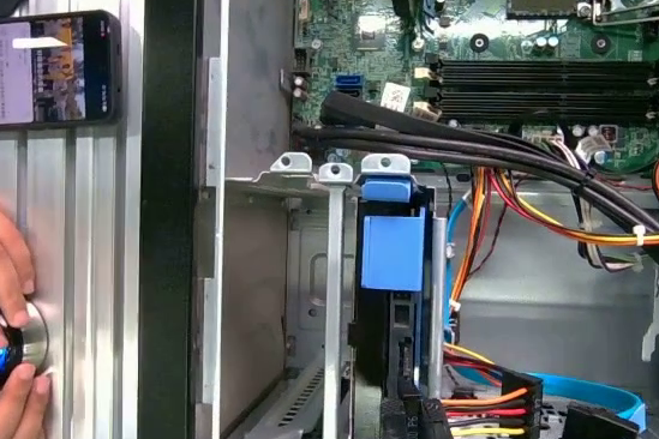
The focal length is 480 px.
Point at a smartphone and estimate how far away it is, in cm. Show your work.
Pixel: (60, 59)
Edges: (57, 14), (61, 126)
Size in the image = √((61 - 57)² + (126 - 14)²) = 112 px
Real size ≈ 7.9 cm
Depth = focal length · real size / size in the image = 480 · 7.9 / 112 = 33.9 cm
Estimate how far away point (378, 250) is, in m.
0.17
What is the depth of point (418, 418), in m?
0.14
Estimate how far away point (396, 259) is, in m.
0.17
